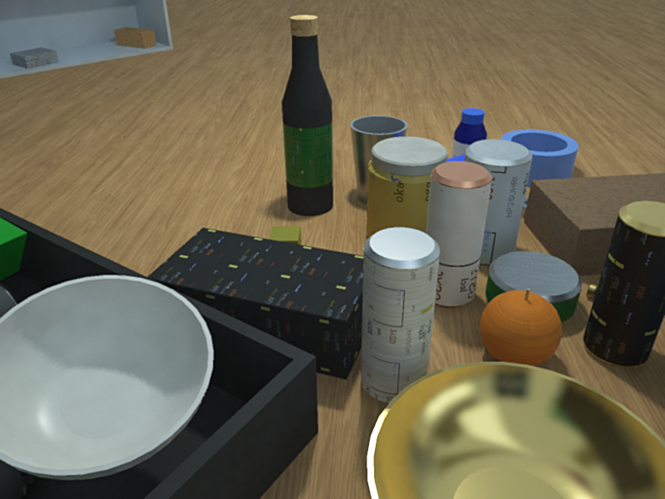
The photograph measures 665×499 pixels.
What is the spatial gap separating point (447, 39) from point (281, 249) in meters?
1.324

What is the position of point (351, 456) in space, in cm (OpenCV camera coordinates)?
(1.3, 14.7, 40.2)

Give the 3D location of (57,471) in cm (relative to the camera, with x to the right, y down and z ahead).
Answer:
(-14.1, 11.4, 28.8)

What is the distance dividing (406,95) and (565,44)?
2.237ft

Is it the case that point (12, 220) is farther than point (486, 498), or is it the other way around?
point (12, 220)

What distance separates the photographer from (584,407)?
38.9 cm

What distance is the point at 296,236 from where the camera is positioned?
23.87 inches

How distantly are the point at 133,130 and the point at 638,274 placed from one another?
84.5 cm

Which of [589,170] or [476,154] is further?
[589,170]

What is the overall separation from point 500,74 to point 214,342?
1.096 metres

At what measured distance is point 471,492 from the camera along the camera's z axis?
14.63 inches

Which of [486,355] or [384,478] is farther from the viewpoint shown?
[486,355]

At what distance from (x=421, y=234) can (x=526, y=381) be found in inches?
5.15

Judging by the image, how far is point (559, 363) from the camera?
0.480 meters

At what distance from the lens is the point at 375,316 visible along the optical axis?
15.85 inches

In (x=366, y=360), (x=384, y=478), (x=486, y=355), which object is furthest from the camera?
(x=486, y=355)

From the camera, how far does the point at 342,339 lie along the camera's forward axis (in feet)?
1.460

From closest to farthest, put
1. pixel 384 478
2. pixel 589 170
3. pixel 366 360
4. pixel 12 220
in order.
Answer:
1. pixel 384 478
2. pixel 366 360
3. pixel 12 220
4. pixel 589 170

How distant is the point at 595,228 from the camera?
0.564 metres

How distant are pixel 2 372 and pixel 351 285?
0.844 feet

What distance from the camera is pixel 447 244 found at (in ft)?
1.672

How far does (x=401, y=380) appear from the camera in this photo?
425 mm

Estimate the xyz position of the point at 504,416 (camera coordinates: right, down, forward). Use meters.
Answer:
(0.125, 0.120, 0.407)
